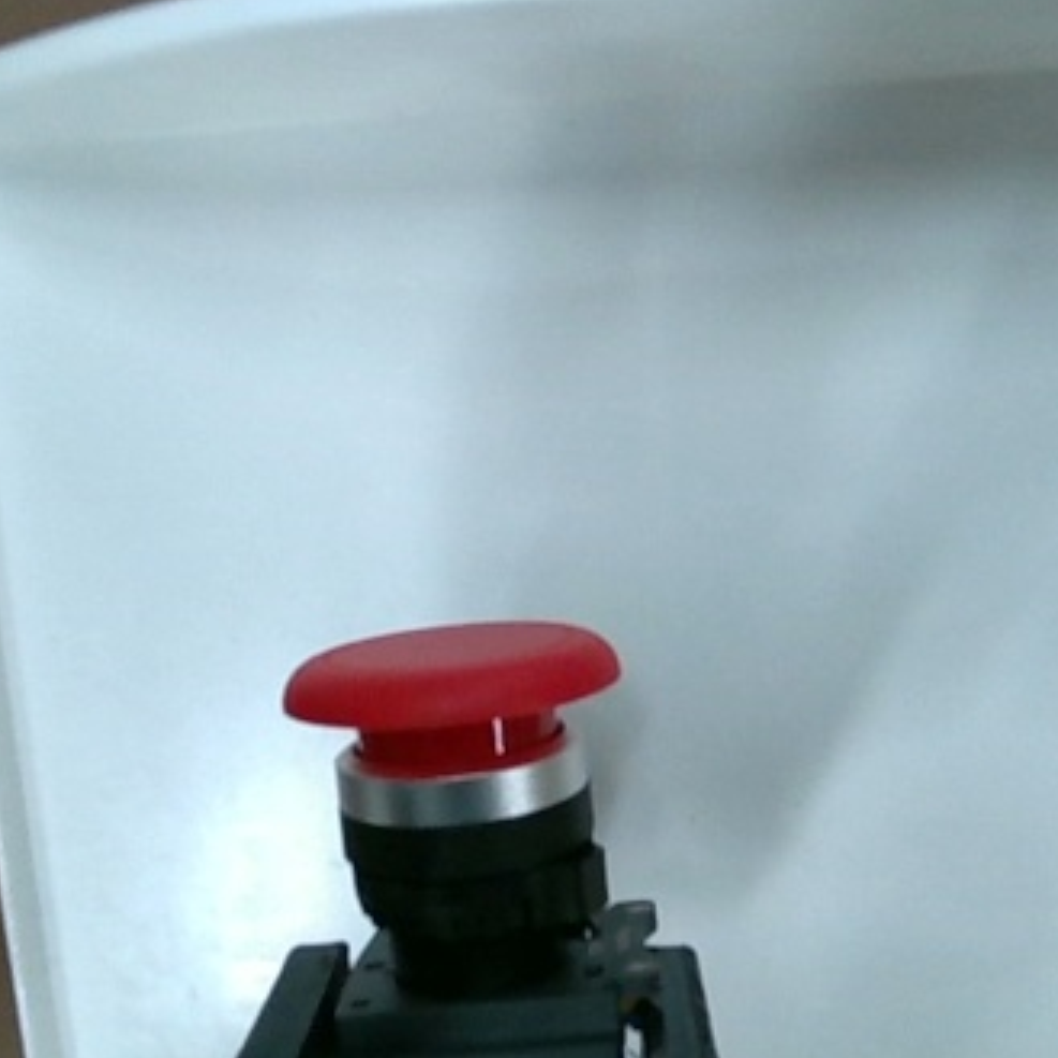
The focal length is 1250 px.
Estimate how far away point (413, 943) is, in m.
0.147
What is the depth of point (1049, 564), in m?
0.196
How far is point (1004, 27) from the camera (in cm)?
16.8
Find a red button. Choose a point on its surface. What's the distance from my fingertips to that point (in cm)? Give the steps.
Where the fingertips would meet: at (491, 1011), depth ≈ 16.4 cm
Red button: at (442, 699), depth ≈ 14.3 cm
Ahead = object depth − fingertip depth = 14.3 − 16.4 = -2.1 cm
Right of the fingertips ≈ -0.4 cm
Down from the fingertips ≈ -4.4 cm
Straight-line distance = √(ahead² + right² + down²) = √((-2.1)² + (-0.4)² + (-4.4)²) = 4.9 cm
